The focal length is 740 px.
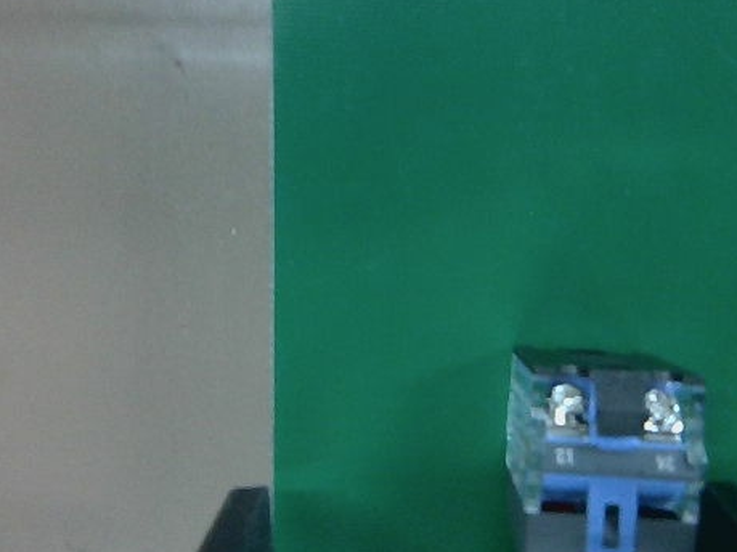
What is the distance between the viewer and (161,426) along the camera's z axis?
9.50 inches

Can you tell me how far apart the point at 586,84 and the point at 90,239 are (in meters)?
0.161

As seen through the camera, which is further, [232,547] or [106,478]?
[106,478]

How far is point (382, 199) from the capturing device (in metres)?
0.148

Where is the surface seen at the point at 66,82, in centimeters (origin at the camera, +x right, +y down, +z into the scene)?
(-9.0, -5.8, 22.8)

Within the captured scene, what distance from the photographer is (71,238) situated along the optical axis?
23.6cm

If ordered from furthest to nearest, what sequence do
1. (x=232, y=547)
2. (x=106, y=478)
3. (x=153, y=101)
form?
(x=106, y=478), (x=153, y=101), (x=232, y=547)

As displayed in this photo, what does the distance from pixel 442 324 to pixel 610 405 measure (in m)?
0.037

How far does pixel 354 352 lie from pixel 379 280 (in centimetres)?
1.6

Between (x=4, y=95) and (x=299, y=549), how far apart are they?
0.163 meters

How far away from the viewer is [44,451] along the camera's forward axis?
24.8 centimetres

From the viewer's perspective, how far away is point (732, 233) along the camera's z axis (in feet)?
0.465

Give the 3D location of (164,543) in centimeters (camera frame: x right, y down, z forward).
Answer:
(-6.4, 8.5, 24.7)

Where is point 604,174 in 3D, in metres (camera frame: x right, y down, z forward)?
(0.047, -0.020, 0.143)

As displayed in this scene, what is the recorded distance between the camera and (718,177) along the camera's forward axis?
0.460 ft

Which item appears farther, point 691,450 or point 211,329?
point 211,329

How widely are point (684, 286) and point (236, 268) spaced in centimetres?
13.4

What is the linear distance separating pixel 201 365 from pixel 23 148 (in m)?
0.085

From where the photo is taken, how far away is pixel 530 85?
0.464ft

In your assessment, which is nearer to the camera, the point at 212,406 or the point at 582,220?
the point at 582,220

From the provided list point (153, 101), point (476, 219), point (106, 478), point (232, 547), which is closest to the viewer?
point (232, 547)

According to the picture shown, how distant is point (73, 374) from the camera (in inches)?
9.54

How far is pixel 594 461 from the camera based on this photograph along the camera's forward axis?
14.5 cm
